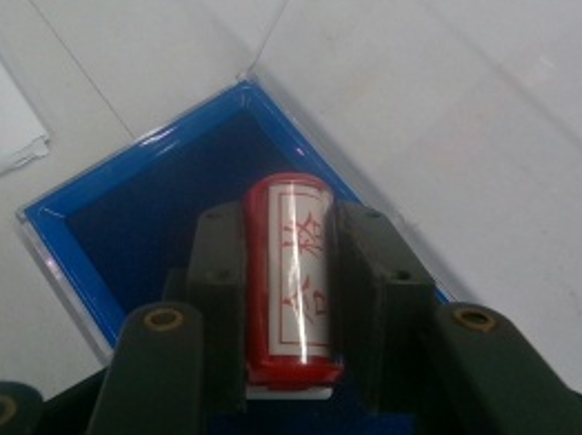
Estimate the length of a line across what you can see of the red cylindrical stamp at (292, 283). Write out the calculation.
Real size ≈ 4.1 cm
Opposite edges: (291, 174), (294, 389)
Apparent size = √((294 - 291)² + (389 - 174)²) = 215 px
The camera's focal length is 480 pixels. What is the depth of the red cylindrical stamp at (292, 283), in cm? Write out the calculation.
Depth = focal length × real size / apparent size = 480 × 4.1 / 215 = 9.2 cm
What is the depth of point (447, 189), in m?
0.169
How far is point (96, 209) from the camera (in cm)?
13.9
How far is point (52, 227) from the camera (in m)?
0.136
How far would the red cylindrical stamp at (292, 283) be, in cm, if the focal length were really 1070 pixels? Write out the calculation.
Depth = focal length × real size / apparent size = 1070 × 4.1 / 215 = 20.4 cm
